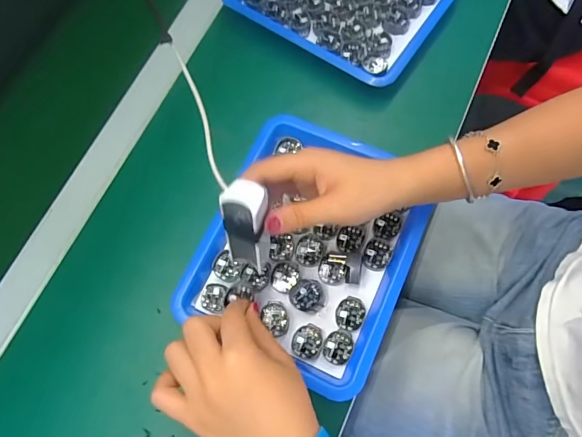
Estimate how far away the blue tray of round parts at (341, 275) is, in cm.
38.2
